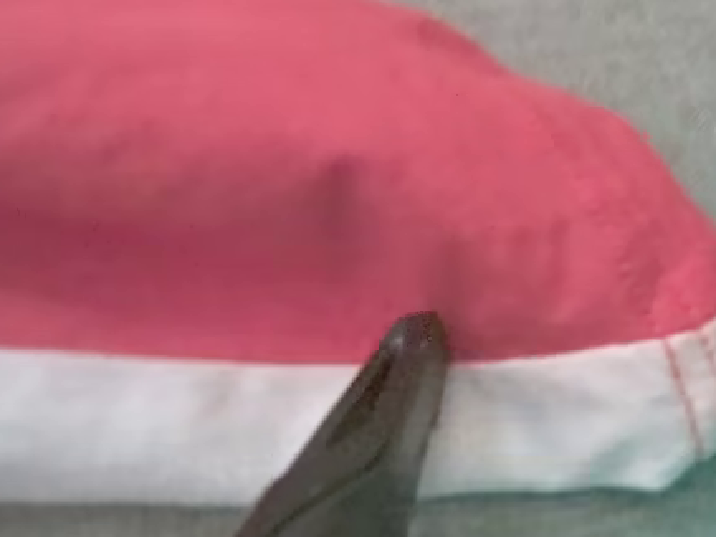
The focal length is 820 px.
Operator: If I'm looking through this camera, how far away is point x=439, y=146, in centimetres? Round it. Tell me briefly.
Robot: The distance between the lens and point x=439, y=146 is 11 centimetres.
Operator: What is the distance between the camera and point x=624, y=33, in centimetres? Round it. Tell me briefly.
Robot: From the lens, point x=624, y=33 is about 14 centimetres away.
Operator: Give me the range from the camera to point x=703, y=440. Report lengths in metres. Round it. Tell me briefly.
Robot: Along the camera's viewing axis, point x=703, y=440 is 0.10 metres out.
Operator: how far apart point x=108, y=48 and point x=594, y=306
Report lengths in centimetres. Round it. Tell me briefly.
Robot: Measured in 3D, the distance from point x=108, y=48 to point x=594, y=306 is 7 centimetres.
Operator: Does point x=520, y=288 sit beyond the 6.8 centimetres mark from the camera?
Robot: Yes
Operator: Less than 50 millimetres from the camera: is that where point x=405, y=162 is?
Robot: No
